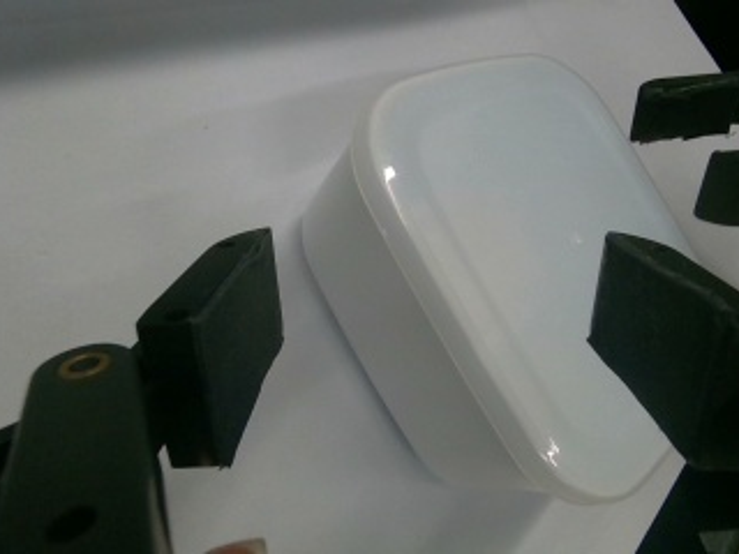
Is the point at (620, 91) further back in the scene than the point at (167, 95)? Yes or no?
yes
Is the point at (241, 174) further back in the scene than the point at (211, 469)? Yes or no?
yes
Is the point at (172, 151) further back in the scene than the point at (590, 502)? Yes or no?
yes
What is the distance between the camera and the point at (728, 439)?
approx. 7.0 centimetres
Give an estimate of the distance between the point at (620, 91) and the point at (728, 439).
approx. 32.7 centimetres
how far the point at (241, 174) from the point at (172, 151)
approx. 2.3 centimetres
